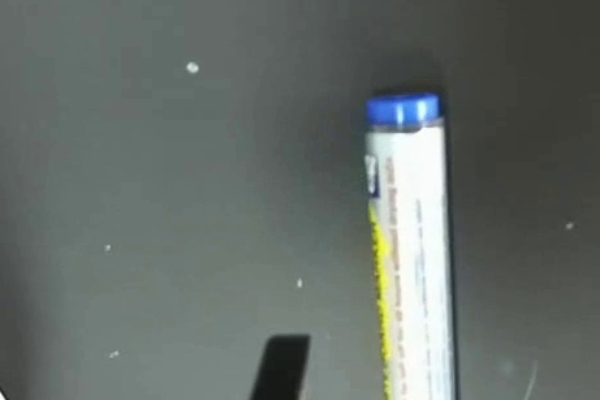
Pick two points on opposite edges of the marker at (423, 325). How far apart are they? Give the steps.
Actual span ≈ 1.9 cm
Edges: (380, 328), (456, 324)
Apparent span = √((456 - 380)² + (328 - 324)²) = 76 px
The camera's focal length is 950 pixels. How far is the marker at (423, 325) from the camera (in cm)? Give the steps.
Depth = focal length · actual span / apparent span = 950 · 1.9 / 76 = 23.8 cm
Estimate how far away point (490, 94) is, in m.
0.231
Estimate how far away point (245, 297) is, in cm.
24.8
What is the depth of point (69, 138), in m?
0.239
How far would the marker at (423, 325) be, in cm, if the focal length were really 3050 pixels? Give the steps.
Depth = focal length · actual span / apparent span = 3050 · 1.9 / 76 = 76.2 cm
